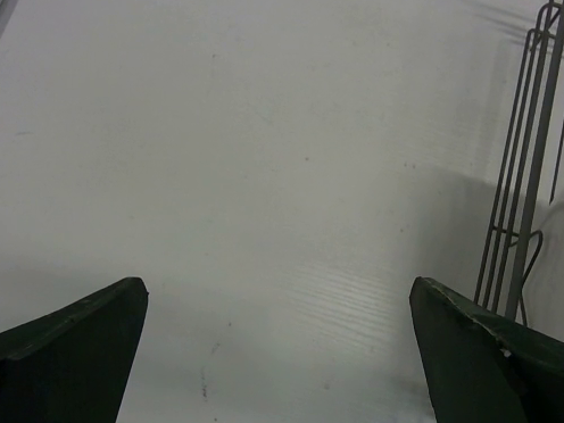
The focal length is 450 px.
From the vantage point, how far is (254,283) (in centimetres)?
34.8

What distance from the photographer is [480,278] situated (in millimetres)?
359

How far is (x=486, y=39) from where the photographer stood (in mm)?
411

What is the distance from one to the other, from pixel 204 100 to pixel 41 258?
18.0cm

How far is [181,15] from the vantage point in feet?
1.305

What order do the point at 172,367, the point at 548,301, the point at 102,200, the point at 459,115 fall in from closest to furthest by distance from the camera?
the point at 548,301, the point at 172,367, the point at 102,200, the point at 459,115

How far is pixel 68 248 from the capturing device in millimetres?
346

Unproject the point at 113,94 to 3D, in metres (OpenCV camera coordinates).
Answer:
(-0.140, -0.096, 0.377)

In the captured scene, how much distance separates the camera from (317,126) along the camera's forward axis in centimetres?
38.1

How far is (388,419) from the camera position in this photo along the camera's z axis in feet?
1.081

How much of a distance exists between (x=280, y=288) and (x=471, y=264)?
0.524 feet

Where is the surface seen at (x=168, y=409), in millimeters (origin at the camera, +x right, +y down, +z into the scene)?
(-84, 147, 322)

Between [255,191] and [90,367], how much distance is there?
0.263 m

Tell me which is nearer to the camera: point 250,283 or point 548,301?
point 548,301

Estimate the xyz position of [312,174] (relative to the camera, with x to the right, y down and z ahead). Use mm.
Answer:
(25, -30, 371)

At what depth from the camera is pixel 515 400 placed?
7.6 cm

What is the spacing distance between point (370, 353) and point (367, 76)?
0.772 feet

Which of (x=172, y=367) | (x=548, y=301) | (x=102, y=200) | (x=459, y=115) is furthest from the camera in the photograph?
(x=459, y=115)

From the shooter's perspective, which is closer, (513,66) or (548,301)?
(548,301)

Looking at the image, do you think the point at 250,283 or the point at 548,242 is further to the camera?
the point at 250,283

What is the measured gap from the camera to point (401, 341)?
344mm

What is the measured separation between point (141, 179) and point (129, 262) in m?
0.067

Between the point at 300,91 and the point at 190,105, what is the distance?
0.309ft
